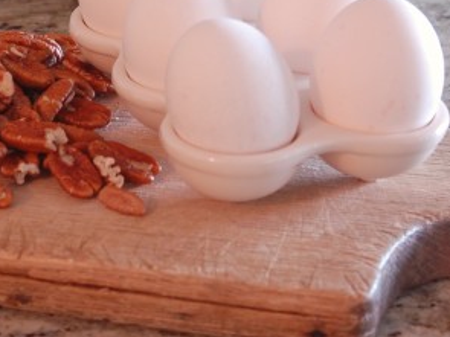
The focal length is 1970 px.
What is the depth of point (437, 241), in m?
0.70
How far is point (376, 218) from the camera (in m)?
0.70
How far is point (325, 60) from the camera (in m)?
0.70
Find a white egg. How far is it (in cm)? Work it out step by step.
Pixel: (379, 67)
Endpoints: (351, 128), (408, 2)
Size in pixels = √((408 - 351)² + (128 - 2)²) = 138 px
Real size ≈ 4.8 cm
Depth = focal length × real size / size in pixels = 1970 × 4.8 / 138 = 68.5 cm
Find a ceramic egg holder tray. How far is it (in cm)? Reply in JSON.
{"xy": [246, 163], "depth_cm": 68.3}
